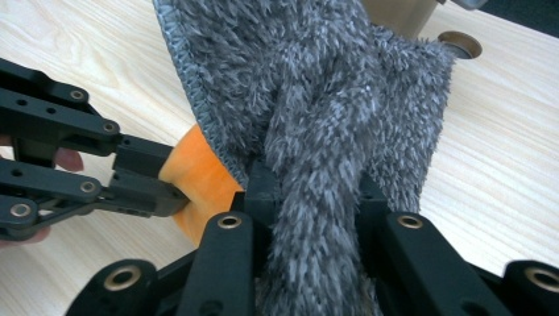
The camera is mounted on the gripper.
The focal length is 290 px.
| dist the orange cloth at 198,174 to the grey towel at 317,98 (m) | 0.06 |
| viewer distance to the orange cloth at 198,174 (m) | 0.12 |
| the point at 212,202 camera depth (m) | 0.12 |
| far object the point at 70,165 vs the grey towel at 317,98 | point at 70,165 |
